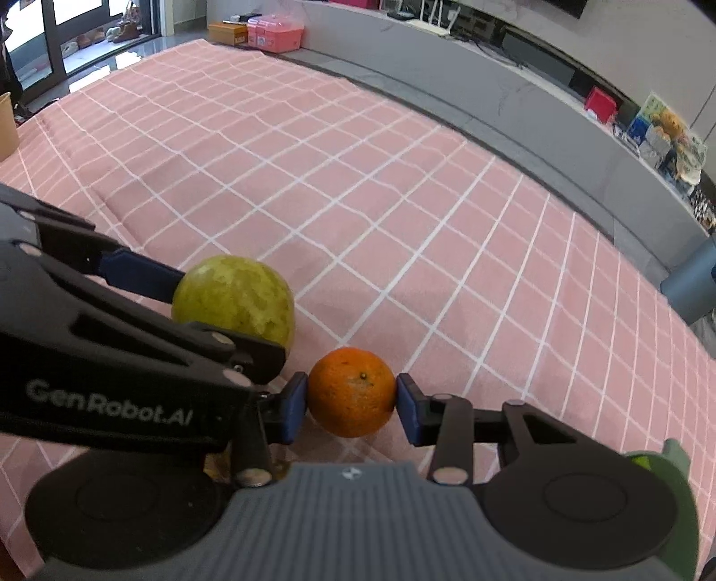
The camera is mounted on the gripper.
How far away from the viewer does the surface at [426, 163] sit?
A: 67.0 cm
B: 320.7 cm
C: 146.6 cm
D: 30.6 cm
D
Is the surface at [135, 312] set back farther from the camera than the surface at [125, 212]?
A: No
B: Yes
A
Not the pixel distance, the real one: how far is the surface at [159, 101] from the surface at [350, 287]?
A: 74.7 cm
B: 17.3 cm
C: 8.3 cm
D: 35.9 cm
D
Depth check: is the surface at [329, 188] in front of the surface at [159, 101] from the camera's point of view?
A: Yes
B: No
A
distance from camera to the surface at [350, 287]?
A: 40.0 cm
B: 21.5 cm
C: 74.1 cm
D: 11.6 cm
B
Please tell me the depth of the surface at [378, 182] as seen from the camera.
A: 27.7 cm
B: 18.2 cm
A
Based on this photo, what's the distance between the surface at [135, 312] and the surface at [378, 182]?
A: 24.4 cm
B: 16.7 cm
A
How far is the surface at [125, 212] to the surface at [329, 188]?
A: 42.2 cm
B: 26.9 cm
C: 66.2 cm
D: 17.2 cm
D
